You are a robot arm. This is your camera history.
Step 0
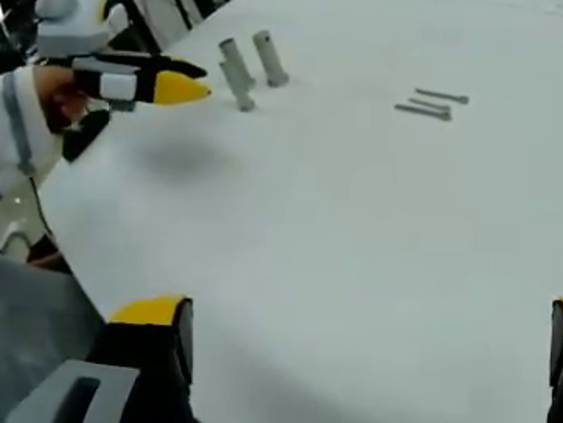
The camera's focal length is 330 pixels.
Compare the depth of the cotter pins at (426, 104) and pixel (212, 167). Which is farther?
pixel (212, 167)
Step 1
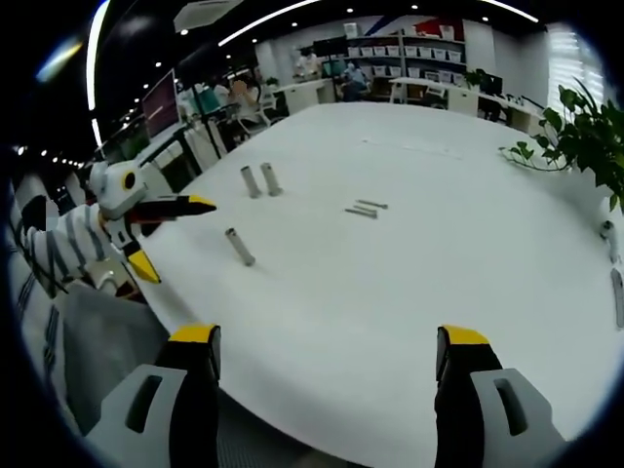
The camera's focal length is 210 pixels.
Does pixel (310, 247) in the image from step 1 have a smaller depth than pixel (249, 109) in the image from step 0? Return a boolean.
true
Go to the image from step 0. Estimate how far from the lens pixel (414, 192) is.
roughly 21.7cm
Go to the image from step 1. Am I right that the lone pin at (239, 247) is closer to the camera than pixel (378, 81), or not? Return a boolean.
true
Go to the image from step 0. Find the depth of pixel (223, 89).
roughly 39.9cm
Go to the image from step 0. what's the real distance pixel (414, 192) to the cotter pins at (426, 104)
roughly 9.8cm
